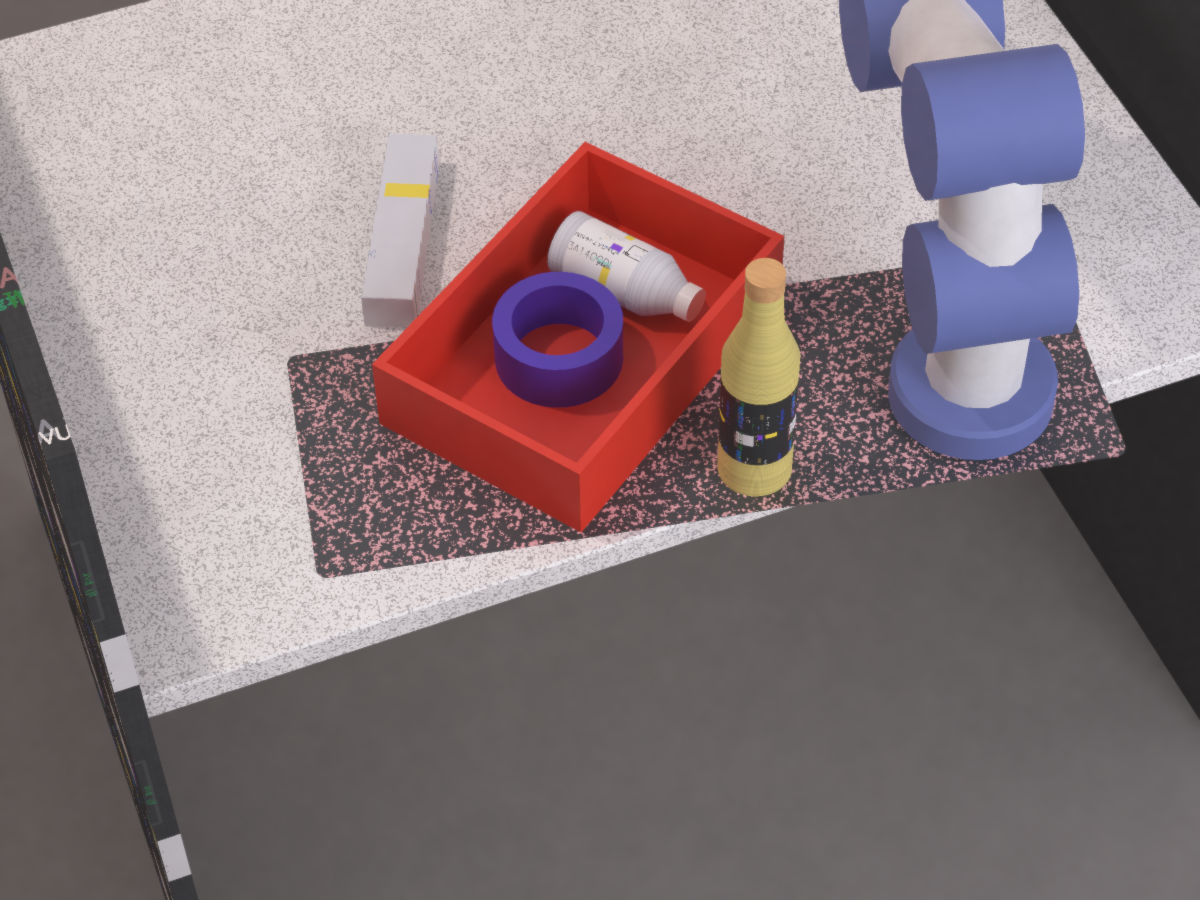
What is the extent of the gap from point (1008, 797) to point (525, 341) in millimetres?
853

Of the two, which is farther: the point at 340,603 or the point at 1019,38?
the point at 1019,38

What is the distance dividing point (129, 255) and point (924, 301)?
0.702 m

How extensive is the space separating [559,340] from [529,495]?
172 millimetres

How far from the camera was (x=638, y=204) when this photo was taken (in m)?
2.215

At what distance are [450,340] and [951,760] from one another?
0.873 m

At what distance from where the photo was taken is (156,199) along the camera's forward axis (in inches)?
89.81

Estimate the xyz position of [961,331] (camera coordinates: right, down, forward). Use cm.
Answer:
(27.6, -9.0, 197.7)

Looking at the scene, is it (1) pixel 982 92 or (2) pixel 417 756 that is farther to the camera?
(2) pixel 417 756

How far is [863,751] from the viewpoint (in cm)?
273.8

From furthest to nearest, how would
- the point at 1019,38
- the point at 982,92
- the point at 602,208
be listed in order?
1. the point at 1019,38
2. the point at 602,208
3. the point at 982,92

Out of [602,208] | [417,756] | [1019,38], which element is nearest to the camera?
[602,208]

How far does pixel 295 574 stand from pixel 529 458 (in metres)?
0.205

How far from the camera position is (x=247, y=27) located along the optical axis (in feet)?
7.934

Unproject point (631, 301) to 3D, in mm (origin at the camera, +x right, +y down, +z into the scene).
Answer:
(26, -123, 2153)

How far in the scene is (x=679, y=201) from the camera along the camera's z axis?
85.79 inches

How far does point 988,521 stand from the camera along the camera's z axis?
2.924m

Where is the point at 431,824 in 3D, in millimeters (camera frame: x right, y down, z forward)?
(-175, 389, 2689)

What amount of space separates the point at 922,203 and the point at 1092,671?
0.741m

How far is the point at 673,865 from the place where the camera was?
265.5cm

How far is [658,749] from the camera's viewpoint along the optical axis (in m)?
2.742

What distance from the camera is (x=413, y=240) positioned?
219.7cm
